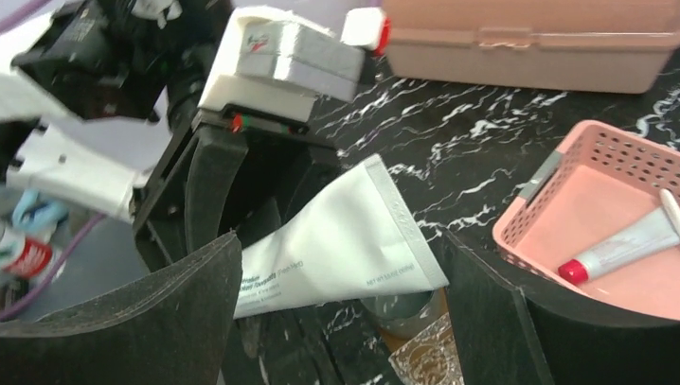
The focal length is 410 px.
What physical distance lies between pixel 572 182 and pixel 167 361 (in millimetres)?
583

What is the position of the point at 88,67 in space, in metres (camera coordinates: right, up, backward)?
(-0.150, 0.074, -0.243)

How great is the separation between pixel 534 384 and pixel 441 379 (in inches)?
13.28

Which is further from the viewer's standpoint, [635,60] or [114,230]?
[114,230]

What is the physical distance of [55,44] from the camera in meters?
0.252

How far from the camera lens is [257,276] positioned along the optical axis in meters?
0.178

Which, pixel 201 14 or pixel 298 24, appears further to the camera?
pixel 201 14

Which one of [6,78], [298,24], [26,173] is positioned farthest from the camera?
[26,173]

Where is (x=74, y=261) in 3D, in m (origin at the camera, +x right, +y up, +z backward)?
(-0.484, -0.126, -0.751)

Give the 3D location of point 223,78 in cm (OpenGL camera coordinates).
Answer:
(-5.2, 5.1, -18.4)

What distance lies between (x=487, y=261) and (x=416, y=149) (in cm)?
56.4

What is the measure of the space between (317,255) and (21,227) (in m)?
0.818

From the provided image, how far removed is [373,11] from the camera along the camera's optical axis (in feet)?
0.616

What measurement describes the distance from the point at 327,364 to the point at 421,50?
1.617 ft

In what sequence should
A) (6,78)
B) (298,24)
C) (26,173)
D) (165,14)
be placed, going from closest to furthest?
(298,24), (165,14), (6,78), (26,173)

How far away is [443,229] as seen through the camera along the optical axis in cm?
57.1

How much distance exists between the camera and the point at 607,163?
0.528 metres

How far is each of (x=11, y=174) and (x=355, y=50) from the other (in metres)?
0.422

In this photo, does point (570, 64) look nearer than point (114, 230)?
Yes

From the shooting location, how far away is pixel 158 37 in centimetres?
22.2

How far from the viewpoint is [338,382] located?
50.8 centimetres

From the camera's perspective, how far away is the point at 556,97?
633mm

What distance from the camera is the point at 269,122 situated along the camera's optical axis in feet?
0.678
